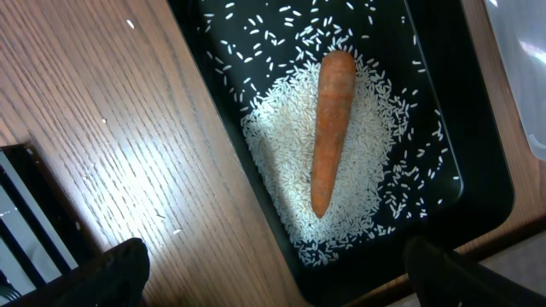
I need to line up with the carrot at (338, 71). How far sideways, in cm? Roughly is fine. Close to 5cm to the right.
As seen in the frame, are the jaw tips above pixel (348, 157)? Nope.
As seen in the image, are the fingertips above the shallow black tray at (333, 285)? Yep.
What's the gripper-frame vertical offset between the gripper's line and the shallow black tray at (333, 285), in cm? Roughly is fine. Around 13cm down, I think.
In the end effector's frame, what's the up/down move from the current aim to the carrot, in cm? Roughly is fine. Just 4cm up.
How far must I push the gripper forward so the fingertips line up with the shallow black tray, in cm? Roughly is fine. That'd be 9cm.
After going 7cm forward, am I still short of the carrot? Yep.
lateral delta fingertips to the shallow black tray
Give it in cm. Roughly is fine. Roughly 5cm to the right.
